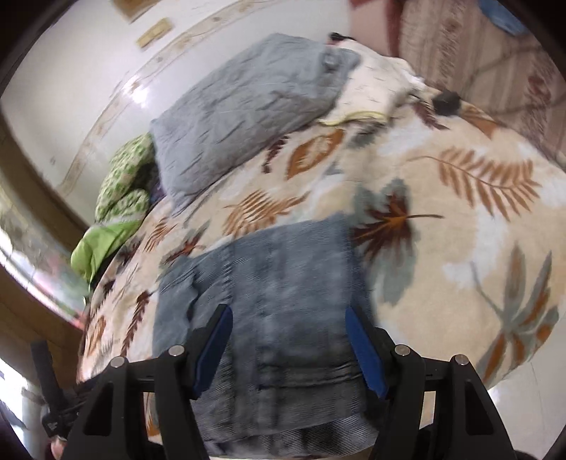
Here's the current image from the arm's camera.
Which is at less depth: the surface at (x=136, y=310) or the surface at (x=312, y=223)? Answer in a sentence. Comparing the surface at (x=136, y=310) with the surface at (x=312, y=223), the nearer to the camera is the surface at (x=312, y=223).
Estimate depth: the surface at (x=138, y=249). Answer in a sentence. The surface at (x=138, y=249) sits 583 mm from the camera.
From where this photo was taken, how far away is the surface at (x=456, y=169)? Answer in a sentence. The range from the camera to the surface at (x=456, y=169) is 199 mm.
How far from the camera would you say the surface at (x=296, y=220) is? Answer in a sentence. The estimated depth of the surface at (x=296, y=220) from the camera is 283 mm.
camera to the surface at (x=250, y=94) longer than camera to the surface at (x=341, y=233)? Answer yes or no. Yes
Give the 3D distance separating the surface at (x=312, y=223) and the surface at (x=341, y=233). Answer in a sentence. The real-world distance between the surface at (x=312, y=223) and the surface at (x=341, y=233) is approximately 28 mm.
